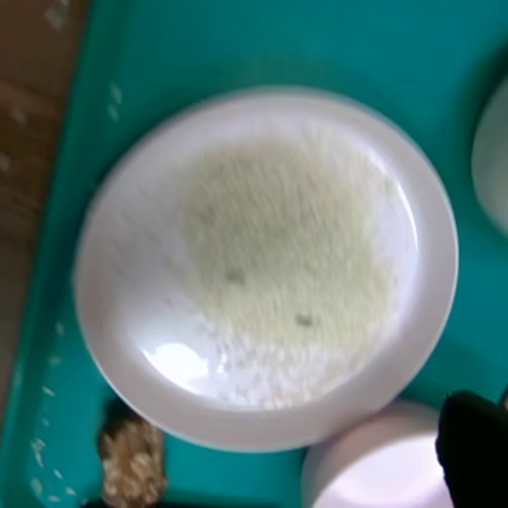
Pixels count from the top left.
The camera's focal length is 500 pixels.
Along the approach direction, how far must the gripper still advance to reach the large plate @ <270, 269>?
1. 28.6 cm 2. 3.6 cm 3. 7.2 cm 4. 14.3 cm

4

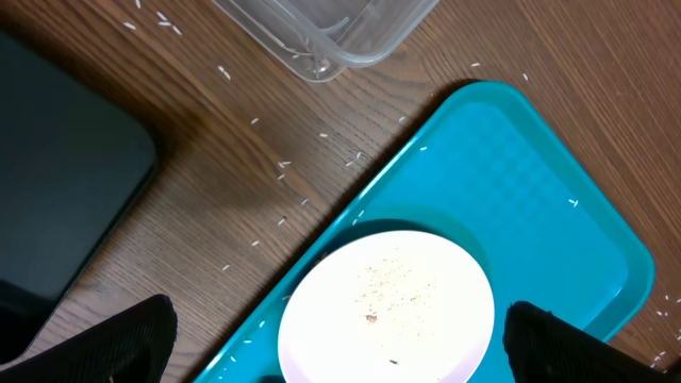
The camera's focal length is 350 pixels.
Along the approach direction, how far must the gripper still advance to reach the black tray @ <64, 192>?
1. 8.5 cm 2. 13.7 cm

2

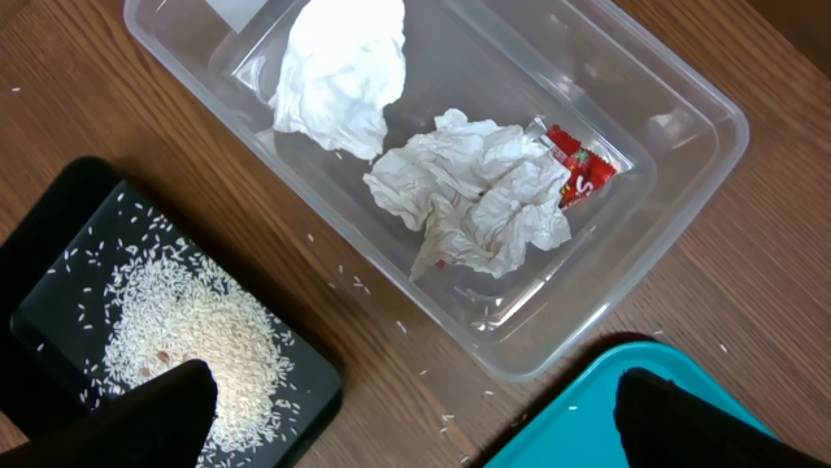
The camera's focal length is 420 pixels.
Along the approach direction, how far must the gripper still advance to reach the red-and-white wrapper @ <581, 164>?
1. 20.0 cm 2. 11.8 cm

1

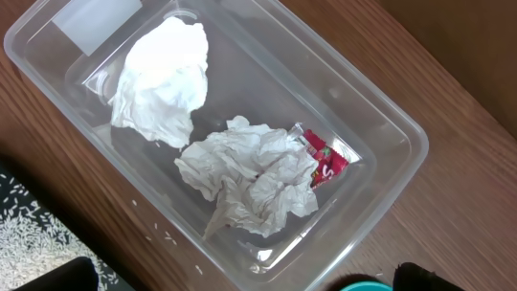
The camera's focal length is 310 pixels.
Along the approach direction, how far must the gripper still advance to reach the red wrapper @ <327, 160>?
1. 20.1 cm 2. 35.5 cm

1

